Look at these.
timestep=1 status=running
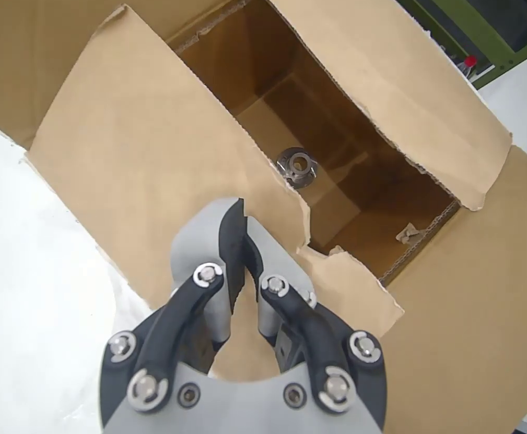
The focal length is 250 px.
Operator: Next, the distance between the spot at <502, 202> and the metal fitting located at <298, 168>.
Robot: 20.8 cm.
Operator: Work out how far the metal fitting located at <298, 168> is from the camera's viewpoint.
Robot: 33.9 cm.
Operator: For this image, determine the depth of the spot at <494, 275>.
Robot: 18.0 cm.
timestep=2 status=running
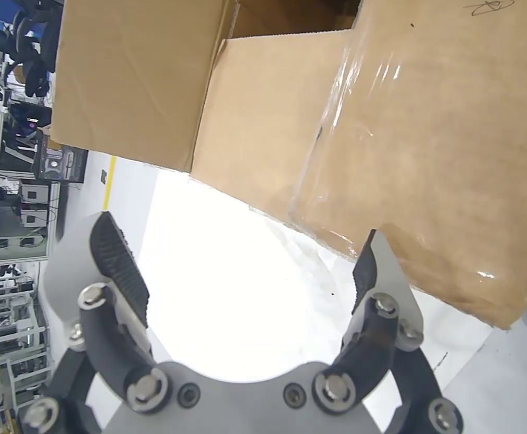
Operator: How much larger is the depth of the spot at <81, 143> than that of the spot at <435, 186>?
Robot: 9.2 cm.
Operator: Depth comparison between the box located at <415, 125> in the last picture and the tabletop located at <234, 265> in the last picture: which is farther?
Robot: The tabletop.
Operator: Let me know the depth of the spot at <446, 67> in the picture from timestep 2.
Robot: 11.4 cm.
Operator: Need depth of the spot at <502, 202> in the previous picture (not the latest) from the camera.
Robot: 19.7 cm.
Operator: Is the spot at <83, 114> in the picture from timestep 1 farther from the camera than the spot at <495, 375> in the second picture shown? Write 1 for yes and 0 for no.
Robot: 0
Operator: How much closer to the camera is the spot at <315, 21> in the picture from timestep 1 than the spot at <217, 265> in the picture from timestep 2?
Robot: 26.0 cm.
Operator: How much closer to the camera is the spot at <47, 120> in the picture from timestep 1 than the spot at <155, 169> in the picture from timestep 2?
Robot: 147.9 cm.
